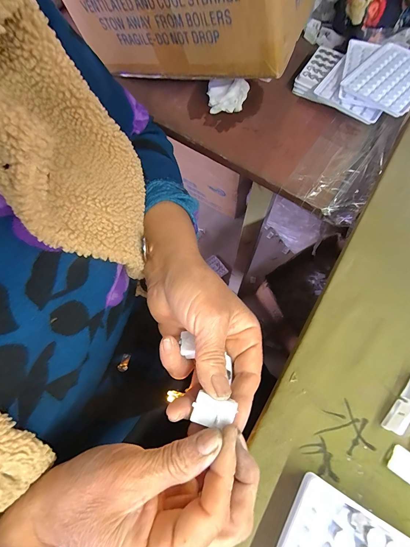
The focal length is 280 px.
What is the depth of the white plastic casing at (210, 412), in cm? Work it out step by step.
Endpoints: (192, 405), (234, 418)
Physical span ≈ 2.9 cm
Span in the image = √((234 − 192)² + (418 − 405)²) = 44 px
Distance from the camera = focal length × physical span ÷ span in the image = 280 × 2.9 ÷ 44 = 18.5 cm
